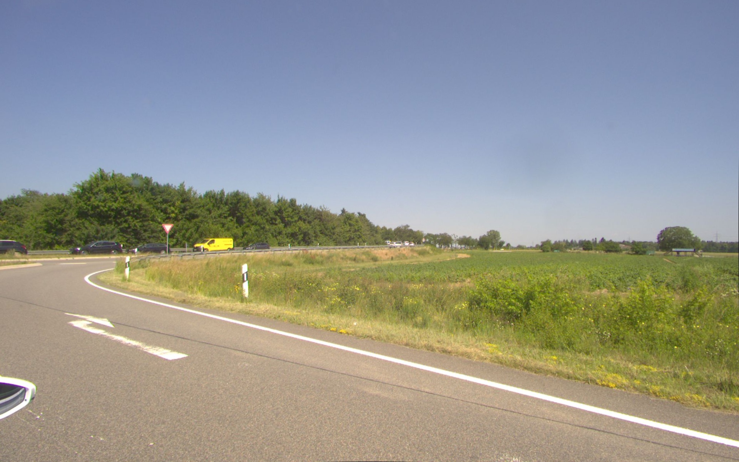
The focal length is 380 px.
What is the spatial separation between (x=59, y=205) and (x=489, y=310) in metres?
54.8

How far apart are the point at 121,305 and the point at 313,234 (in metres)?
68.9

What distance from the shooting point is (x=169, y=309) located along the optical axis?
8852mm

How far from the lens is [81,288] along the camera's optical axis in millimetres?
12944

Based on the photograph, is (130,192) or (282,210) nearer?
(130,192)

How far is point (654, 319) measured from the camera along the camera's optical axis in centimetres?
682

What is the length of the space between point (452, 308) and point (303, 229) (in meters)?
67.1

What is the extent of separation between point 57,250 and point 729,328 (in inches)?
2015

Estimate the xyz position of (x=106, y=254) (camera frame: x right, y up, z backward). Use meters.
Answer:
(-25.07, -1.50, -35.86)

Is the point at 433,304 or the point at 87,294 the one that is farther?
the point at 87,294

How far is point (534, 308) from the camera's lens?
8.17 meters

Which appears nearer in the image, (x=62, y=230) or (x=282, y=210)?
(x=62, y=230)

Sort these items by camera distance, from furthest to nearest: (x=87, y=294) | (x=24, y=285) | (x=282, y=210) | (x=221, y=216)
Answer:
(x=282, y=210) → (x=221, y=216) → (x=24, y=285) → (x=87, y=294)

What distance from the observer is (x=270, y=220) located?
231 ft

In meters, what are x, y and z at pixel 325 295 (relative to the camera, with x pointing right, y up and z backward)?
(-1.37, -1.70, -11.55)

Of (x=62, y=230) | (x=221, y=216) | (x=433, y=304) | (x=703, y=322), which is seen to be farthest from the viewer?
(x=221, y=216)

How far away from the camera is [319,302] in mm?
10896

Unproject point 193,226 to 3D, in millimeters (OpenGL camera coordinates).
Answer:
(-25739, 1536, -55121)

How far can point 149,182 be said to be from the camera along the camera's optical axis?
5334 centimetres

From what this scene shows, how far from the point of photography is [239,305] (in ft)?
30.4

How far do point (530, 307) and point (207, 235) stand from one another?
5587 cm

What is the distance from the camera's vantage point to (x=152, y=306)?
9294 mm

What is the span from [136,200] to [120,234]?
4511 mm
